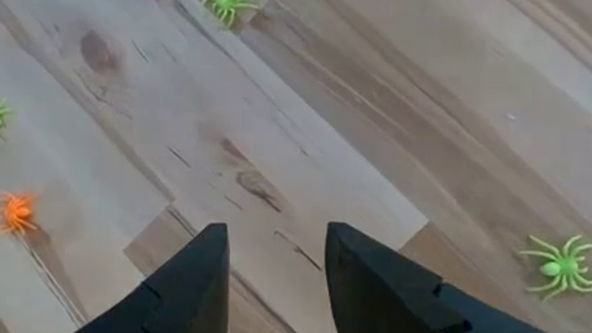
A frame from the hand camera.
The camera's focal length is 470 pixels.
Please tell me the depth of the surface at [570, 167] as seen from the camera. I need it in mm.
Approximately 238 mm.
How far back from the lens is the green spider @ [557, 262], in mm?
Approximately 234 mm.
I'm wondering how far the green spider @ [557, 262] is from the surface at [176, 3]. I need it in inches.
Approximately 9.5 in.
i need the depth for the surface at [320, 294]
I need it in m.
Approximately 0.246 m.
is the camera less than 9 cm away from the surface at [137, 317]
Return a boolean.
True
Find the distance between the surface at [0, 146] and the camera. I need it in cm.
Approximately 27.8 cm.
